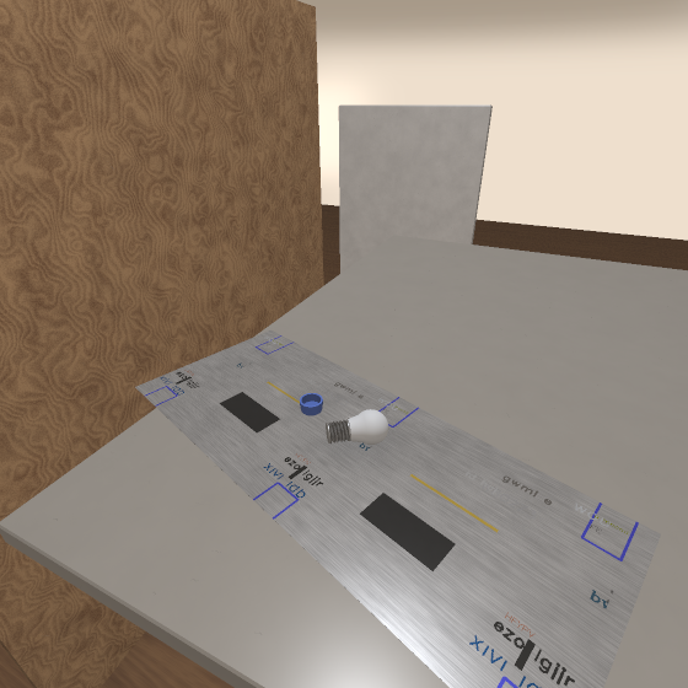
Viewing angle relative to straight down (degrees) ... 60°
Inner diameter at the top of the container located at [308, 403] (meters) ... 0.026 m
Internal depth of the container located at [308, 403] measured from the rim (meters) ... 0.012 m
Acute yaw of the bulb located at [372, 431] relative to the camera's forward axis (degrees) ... 79°
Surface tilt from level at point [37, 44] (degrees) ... 90°
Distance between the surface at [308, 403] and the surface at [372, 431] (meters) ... 0.122 m
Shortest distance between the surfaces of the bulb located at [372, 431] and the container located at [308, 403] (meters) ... 0.048 m
